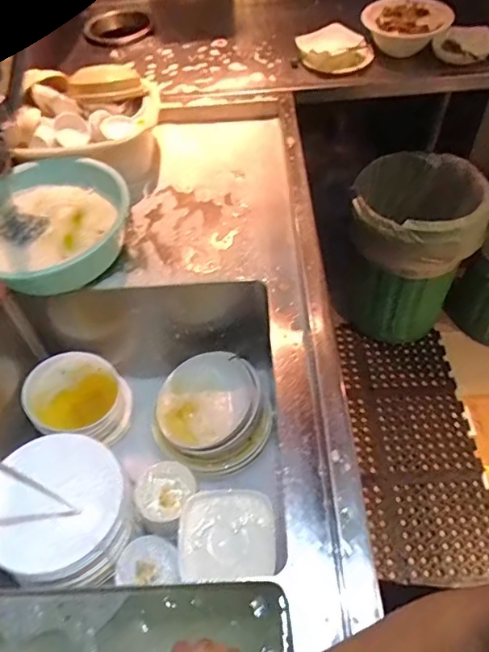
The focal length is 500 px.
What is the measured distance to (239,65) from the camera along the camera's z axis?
1389 millimetres

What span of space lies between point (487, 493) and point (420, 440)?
0.237 metres

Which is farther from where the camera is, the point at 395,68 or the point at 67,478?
the point at 395,68

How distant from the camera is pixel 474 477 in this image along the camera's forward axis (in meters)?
1.505

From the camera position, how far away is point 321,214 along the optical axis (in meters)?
1.905

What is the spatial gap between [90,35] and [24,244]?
3.150ft

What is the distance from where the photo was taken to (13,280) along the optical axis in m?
0.873

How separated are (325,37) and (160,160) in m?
0.606

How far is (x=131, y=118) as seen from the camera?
3.525 feet

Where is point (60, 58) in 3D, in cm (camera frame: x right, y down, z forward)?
(-57.5, -83.7, 155.4)

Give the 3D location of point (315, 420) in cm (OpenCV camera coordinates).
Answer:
(10.7, 14.2, 75.0)

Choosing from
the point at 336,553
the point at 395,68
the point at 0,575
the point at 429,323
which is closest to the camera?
the point at 336,553

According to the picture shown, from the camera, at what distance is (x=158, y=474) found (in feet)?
3.130

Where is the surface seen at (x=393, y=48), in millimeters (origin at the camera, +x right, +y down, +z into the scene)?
(407, -759, 1356)

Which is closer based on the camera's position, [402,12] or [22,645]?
[22,645]

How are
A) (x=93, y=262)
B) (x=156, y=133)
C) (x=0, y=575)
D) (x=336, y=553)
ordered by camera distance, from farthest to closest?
(x=156, y=133), (x=93, y=262), (x=0, y=575), (x=336, y=553)

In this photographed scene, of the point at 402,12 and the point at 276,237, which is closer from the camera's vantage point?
the point at 276,237

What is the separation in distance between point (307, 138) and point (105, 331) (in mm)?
1444

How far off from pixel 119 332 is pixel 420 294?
1.037 m

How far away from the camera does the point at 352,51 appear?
1.342m

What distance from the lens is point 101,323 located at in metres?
1.104

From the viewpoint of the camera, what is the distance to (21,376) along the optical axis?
1.009 metres

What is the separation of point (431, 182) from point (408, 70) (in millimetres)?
345
